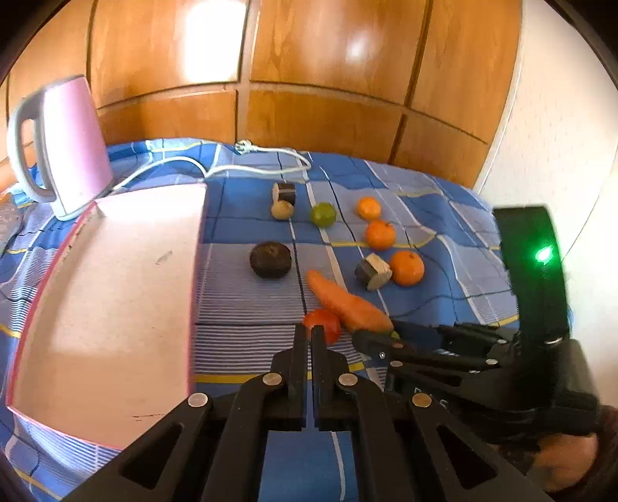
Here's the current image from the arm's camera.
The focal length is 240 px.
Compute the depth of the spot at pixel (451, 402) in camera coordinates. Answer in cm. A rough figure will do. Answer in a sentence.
The camera is separated from the spot at pixel (451, 402) by 7cm.
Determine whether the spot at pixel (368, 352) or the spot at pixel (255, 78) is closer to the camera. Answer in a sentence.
From the camera's viewpoint, the closer of the spot at pixel (368, 352) and the spot at pixel (255, 78) is the spot at pixel (368, 352).
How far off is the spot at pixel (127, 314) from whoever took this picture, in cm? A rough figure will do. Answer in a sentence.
The estimated depth of the spot at pixel (127, 314) from the camera is 16cm.
